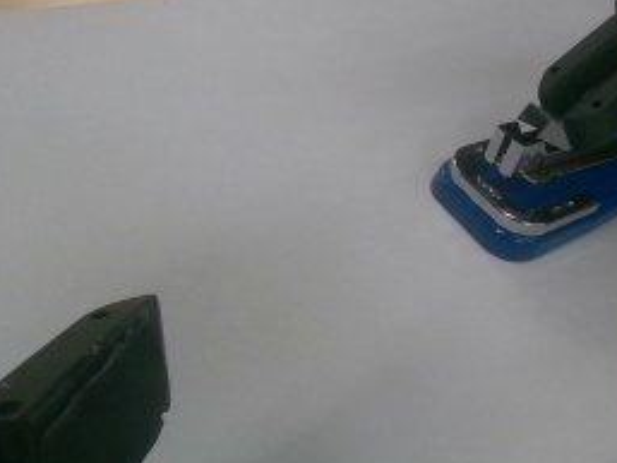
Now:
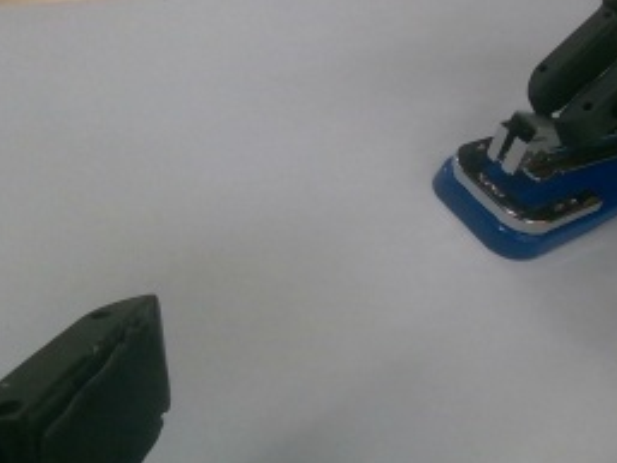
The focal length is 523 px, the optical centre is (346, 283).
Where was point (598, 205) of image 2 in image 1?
[595, 207]
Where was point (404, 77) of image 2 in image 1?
[403, 82]
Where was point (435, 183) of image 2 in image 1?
[433, 186]
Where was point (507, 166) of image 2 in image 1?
[504, 169]
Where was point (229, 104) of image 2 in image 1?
[229, 109]
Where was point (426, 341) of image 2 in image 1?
[424, 343]
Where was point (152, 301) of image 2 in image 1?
on the gripper
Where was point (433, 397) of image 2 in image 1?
[431, 397]
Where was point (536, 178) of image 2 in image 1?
[533, 181]
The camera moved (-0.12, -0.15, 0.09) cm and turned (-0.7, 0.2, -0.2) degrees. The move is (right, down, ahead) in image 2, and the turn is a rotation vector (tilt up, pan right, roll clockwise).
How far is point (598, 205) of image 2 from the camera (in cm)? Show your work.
Same point in image 1: (595, 207)
Lens distortion: small
Without the rotation = (595, 207) rotated by (0.7, -0.2, 0.2) degrees = (593, 201)
Shift in x = 593 - 598 = -5 px, too small to triangulate
Depth by eye: about 21.5 cm
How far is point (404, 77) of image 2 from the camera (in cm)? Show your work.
Same point in image 1: (403, 82)
Lens distortion: small
Without the rotation = (403, 82) rotated by (0.7, -0.2, 0.2) degrees = (402, 75)
Shift in x = 402 - 404 = -2 px, too small to triangulate
Depth by eye: about 28.7 cm
